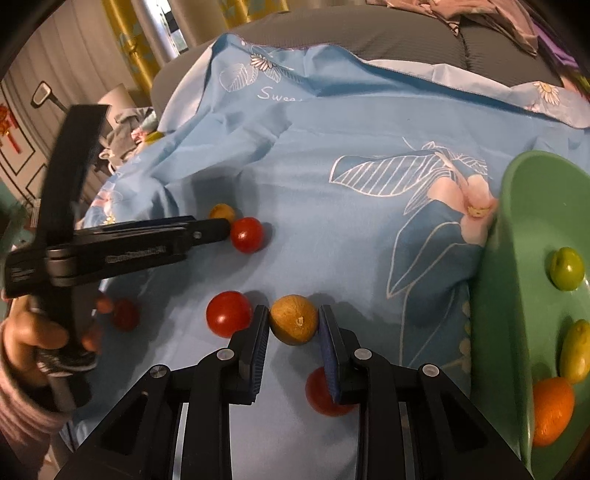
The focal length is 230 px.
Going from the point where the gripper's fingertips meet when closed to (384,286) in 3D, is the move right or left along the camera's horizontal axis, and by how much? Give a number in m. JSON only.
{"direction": "right", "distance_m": 0.055}

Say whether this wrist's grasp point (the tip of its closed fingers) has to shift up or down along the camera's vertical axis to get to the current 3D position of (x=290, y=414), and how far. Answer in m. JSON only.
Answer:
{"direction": "down", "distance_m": 0.056}

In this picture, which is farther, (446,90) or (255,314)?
(446,90)

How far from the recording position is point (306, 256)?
0.164 m

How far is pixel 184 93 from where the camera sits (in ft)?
1.277

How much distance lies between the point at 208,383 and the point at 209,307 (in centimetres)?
8.2

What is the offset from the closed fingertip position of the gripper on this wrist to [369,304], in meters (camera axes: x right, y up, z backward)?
(0.045, 0.005, -0.002)

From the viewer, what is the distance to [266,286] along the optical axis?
0.161 metres

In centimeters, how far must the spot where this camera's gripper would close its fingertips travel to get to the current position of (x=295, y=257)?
5.0

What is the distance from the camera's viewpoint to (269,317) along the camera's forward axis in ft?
0.372

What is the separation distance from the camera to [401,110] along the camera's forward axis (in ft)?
0.837

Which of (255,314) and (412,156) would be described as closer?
(255,314)

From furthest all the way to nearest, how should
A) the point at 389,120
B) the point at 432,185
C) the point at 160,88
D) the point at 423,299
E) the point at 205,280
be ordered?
1. the point at 160,88
2. the point at 389,120
3. the point at 205,280
4. the point at 432,185
5. the point at 423,299

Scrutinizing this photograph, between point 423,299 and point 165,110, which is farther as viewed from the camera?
point 165,110

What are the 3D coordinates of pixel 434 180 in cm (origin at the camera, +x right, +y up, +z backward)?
(10.3, 5.3, -13.7)

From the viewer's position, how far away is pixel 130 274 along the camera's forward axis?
190mm

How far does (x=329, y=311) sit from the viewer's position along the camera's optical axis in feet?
0.362

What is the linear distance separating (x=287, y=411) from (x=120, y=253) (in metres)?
0.124

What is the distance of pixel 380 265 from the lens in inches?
5.56

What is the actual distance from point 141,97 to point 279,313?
1.309 meters

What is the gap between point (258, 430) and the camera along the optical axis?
105 mm

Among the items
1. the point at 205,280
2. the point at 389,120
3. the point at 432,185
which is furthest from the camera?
the point at 389,120

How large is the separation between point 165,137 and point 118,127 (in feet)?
0.781

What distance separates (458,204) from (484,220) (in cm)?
2.3

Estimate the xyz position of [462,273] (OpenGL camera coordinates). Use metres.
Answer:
(0.088, -0.010, -0.094)

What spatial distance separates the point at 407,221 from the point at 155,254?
15.6 centimetres

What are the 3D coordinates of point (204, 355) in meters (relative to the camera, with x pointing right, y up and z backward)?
(-0.064, -0.073, -0.142)
